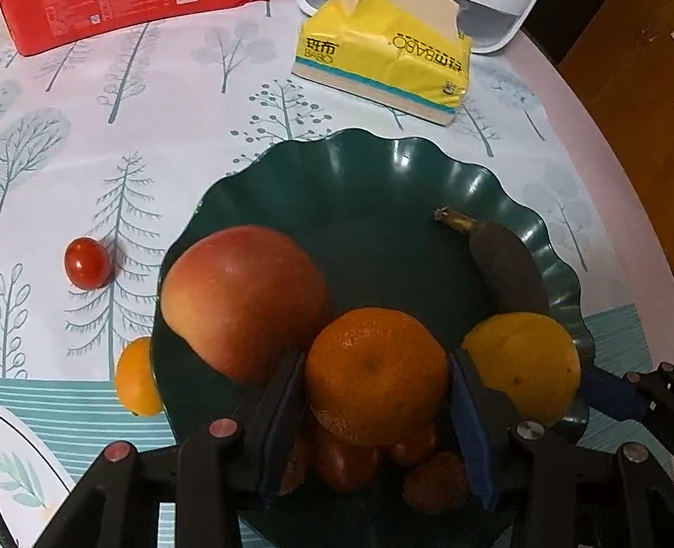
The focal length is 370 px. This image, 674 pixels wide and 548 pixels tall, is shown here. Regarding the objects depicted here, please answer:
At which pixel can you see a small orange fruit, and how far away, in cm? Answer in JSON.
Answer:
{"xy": [136, 384], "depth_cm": 13.6}

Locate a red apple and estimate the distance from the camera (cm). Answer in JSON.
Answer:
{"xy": [241, 301], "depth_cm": 12.0}

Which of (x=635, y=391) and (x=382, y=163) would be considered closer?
(x=635, y=391)

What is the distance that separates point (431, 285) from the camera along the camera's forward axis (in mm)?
206

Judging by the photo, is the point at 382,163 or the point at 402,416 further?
the point at 382,163

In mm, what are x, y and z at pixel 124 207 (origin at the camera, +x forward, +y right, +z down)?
(197, -131, -39)

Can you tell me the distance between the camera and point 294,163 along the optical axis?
20.3 centimetres

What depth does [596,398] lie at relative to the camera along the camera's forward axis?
129mm

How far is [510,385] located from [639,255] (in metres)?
0.282

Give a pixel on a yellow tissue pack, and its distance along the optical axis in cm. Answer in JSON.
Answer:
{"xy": [383, 57], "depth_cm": 23.3}

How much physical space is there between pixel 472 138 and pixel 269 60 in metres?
0.184

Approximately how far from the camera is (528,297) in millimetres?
182

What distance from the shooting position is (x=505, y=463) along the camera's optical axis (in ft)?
0.219

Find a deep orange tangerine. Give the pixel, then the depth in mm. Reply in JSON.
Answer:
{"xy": [377, 374], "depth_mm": 101}

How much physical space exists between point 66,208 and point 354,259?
189 millimetres

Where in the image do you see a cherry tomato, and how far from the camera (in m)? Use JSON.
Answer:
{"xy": [85, 263], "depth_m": 0.158}

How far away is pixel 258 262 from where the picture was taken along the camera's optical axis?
0.412ft

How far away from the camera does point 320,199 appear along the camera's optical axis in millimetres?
212

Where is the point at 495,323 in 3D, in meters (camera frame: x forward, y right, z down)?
(0.135, 0.062, 0.020)

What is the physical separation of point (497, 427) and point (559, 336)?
67mm

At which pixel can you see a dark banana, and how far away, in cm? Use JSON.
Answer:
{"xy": [506, 266], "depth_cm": 19.1}

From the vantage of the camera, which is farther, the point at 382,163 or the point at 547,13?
the point at 547,13

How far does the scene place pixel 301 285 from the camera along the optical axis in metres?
0.131
